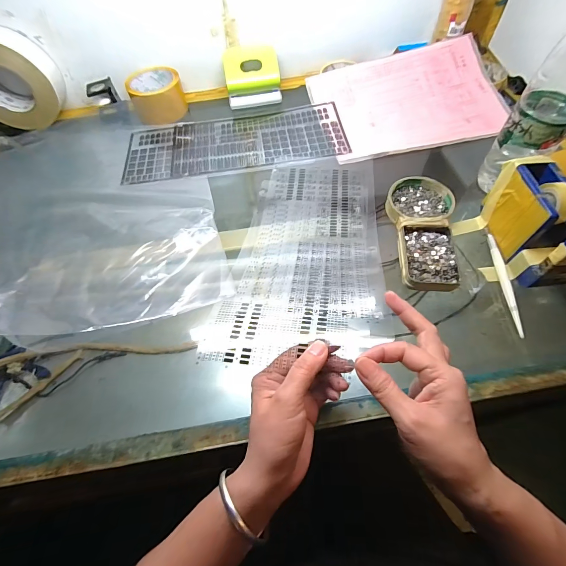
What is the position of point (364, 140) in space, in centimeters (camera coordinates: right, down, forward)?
(13.5, -23.6, 51.6)

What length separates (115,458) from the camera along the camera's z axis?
0.30 meters

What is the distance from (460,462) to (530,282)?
0.24 m

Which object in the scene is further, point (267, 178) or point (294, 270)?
point (267, 178)

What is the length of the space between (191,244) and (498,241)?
392mm

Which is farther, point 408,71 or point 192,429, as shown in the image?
point 408,71

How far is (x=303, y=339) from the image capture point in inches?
11.25

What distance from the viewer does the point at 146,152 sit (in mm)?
530

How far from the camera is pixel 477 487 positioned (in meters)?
0.21

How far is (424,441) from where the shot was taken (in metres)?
0.22

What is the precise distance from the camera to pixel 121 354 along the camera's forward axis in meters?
0.53

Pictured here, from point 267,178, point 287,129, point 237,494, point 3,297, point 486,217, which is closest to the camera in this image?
point 237,494

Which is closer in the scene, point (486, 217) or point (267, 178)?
point (486, 217)

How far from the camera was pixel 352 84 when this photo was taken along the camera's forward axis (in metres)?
0.57

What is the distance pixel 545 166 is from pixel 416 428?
344mm

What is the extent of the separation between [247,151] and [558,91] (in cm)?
41.2

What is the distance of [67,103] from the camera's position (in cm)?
60.4

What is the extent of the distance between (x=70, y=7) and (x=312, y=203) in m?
0.52

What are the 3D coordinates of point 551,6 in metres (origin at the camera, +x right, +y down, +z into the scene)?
(0.429, -0.441, 0.496)

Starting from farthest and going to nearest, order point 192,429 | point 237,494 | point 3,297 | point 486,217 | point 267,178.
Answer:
point 267,178
point 486,217
point 3,297
point 192,429
point 237,494

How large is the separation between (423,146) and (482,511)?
0.47 metres

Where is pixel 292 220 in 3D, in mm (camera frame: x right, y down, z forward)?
(13, -88, 434)

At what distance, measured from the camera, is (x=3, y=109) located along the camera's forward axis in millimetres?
556
